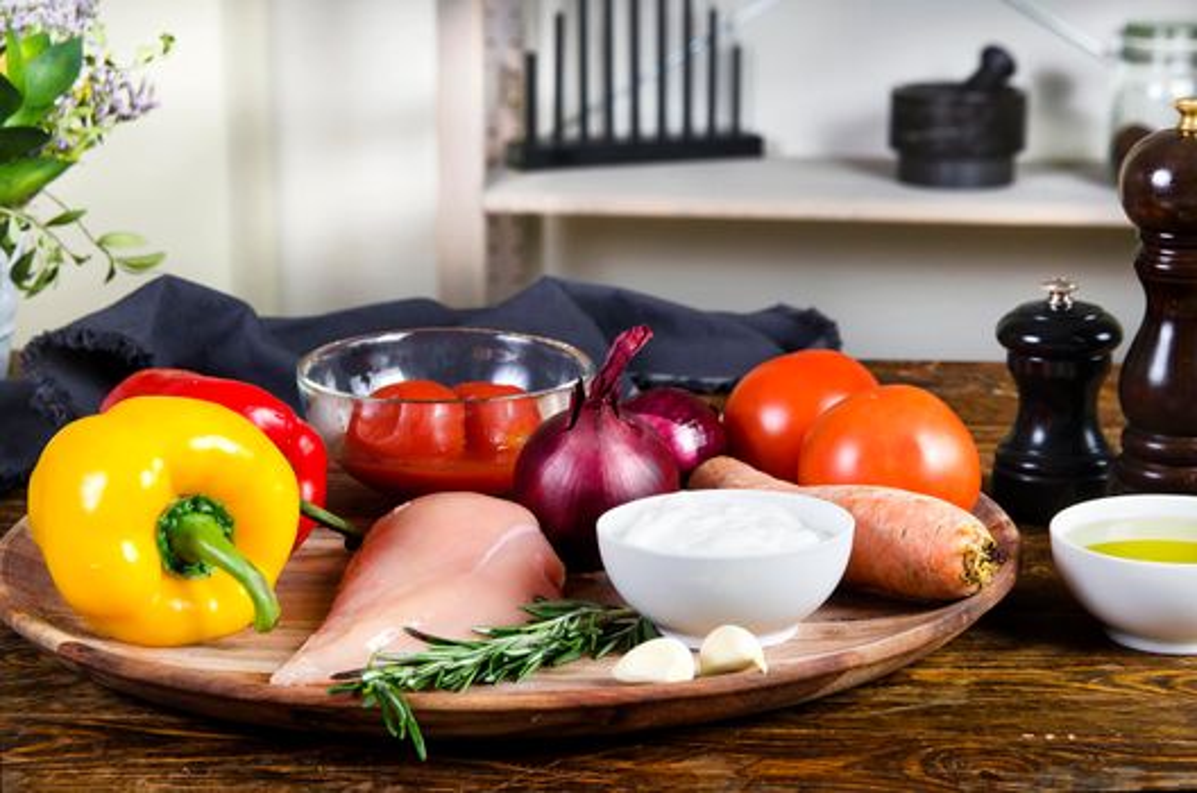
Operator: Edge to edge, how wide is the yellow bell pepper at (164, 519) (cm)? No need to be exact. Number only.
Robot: 9
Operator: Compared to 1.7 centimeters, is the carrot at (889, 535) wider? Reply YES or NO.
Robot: YES
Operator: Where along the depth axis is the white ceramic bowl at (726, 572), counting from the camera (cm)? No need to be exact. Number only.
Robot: 99
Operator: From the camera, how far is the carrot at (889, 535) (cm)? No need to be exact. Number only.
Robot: 105
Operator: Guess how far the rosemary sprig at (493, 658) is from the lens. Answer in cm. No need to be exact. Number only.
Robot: 98
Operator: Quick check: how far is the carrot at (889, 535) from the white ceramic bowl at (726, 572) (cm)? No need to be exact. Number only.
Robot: 8
